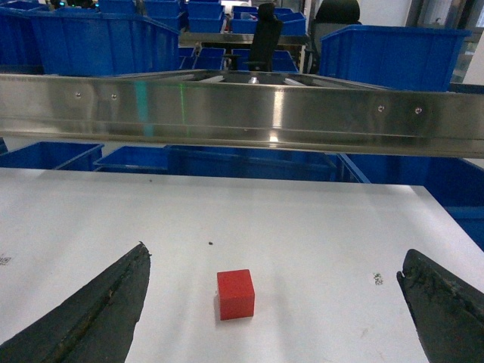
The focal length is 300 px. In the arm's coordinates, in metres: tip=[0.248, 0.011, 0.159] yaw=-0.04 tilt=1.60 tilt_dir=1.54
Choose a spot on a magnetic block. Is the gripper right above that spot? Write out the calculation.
Magnetic block: pixel (235, 294)
Where the gripper would land: below the image
Error right in the image: about -0.018 m
Error up in the image: about 0.133 m
Image right, in the arm's axes = (cos(yaw), sin(yaw)) = (cos(-0.04), sin(-0.04)) = (0.999, -0.040)
Image up, in the arm's axes = (-sin(yaw), cos(yaw)) = (0.040, 0.999)
Move = error right * image right + error up * image up = -0.018 * (0.999, -0.040) + 0.133 * (0.040, 0.999) = (-0.013, 0.134) m
Goal = tip + move = (0.248, 0.011) + (-0.013, 0.134) = (0.235, 0.145) m
Distance to move = sqrt((-0.013)^2 + 0.134^2) = 0.135 m
Lined up (within 0.02 m)? 0.135 >= 0.02, so no
